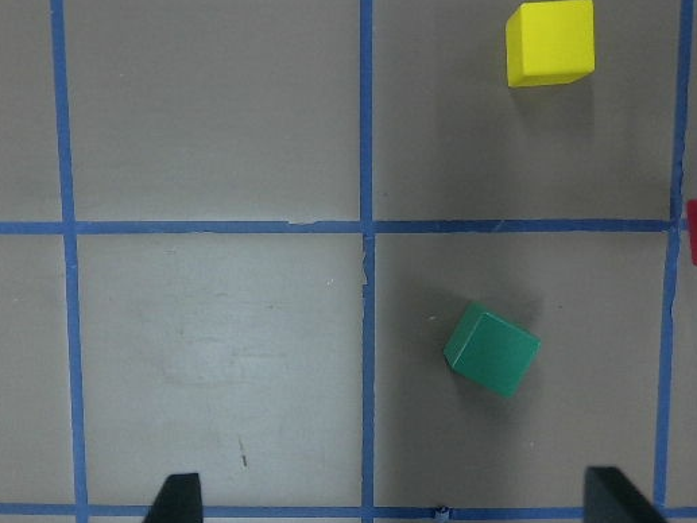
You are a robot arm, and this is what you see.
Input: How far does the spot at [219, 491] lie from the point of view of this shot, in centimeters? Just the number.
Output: 52.1
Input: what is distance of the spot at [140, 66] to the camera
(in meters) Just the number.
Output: 0.484
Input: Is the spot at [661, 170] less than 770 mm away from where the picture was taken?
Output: yes
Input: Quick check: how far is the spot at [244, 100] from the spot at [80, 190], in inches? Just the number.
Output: 5.9
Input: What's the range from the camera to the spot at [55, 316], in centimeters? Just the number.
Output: 50.6
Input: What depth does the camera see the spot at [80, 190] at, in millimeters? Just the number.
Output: 495
